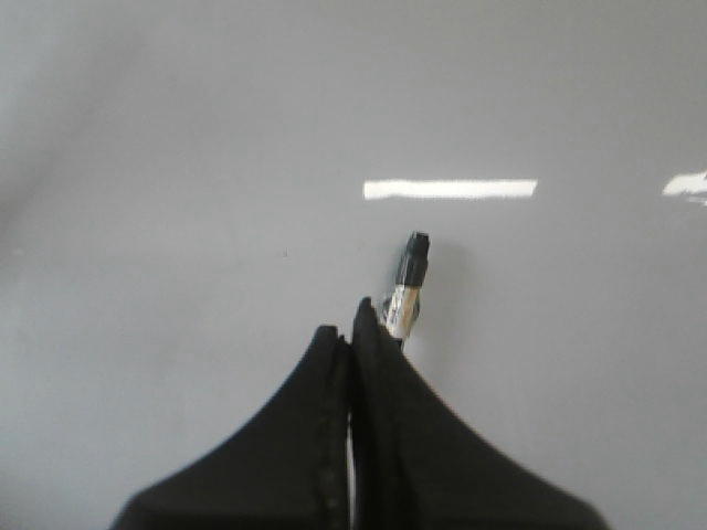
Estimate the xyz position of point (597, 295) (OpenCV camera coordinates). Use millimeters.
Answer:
(187, 42, 421)

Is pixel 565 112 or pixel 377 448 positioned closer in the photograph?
pixel 377 448

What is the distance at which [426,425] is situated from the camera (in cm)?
7.9

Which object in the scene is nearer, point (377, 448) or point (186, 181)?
point (377, 448)

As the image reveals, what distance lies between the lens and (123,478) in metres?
0.407

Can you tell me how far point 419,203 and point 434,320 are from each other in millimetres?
91

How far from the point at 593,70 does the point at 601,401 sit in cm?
25.5

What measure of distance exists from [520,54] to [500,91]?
31 mm

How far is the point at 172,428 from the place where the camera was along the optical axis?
408 mm

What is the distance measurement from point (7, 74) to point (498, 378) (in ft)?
1.395

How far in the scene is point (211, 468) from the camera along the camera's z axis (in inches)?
2.54

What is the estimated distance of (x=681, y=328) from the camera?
42.3 centimetres

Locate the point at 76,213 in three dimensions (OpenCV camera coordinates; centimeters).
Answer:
(-20.2, -2.0, 39.7)

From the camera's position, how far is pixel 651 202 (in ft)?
1.381

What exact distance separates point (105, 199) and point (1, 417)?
17.8 cm

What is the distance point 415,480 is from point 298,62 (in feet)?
1.244

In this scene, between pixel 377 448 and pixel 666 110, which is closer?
pixel 377 448

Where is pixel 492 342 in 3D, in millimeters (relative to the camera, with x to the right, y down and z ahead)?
(106, 79, 418)

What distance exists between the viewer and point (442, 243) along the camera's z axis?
0.414 metres

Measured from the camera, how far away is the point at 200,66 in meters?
0.399

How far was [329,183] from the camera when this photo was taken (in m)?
0.407
